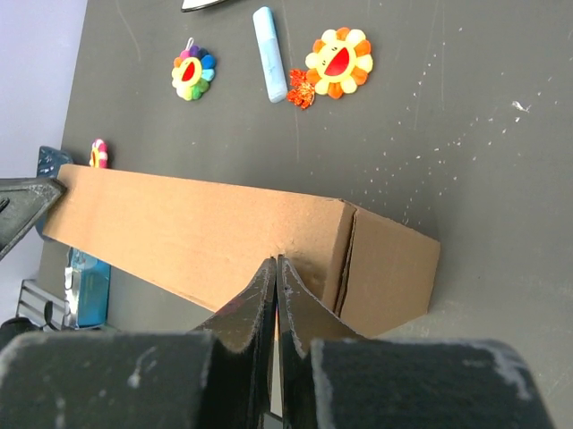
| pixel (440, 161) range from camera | 294 mm |
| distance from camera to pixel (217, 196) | 179 mm |
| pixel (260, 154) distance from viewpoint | 407 mm |
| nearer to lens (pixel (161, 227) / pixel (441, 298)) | Pixel (161, 227) |
